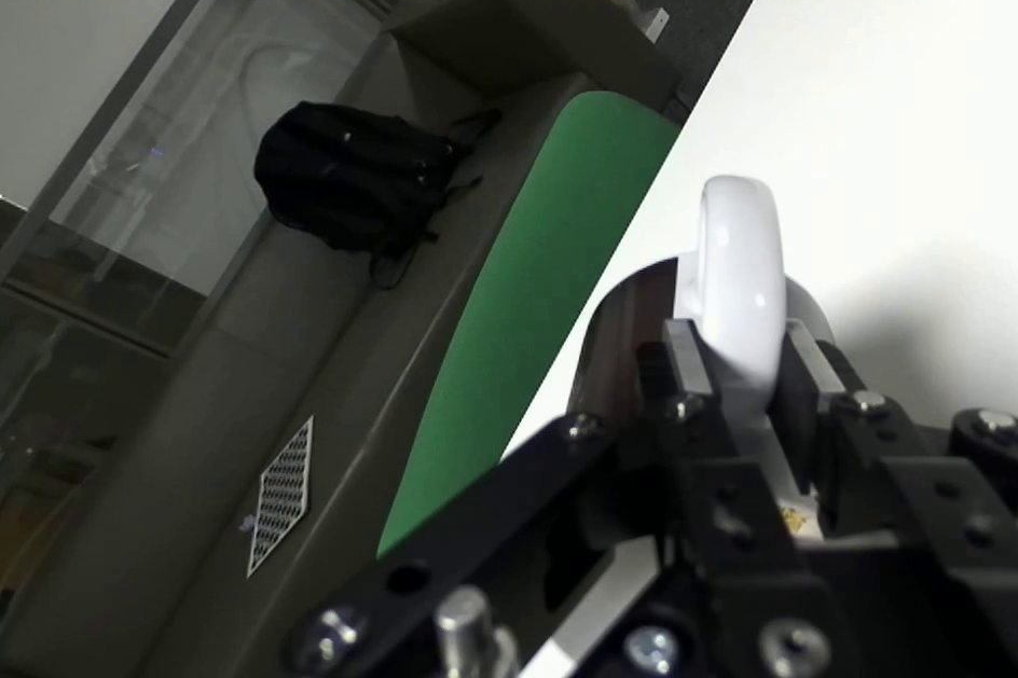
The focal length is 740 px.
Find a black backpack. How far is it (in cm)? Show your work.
Pixel: (361, 176)
Opposite edges: (291, 110), (447, 202)
Size in the image = √((447 − 291)² + (202 − 110)²) = 181 px
Real size ≈ 46.4 cm
Distance = focal length × real size ÷ size in the image = 740 × 46.4 ÷ 181 = 189.7 cm
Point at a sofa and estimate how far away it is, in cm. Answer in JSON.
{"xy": [270, 355], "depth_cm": 180.8}
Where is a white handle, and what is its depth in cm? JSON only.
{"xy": [743, 270], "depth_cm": 16.0}
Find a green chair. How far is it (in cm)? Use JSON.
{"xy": [545, 280], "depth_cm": 62.9}
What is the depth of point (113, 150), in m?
2.156
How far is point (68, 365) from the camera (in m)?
2.070
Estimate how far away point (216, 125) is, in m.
2.309
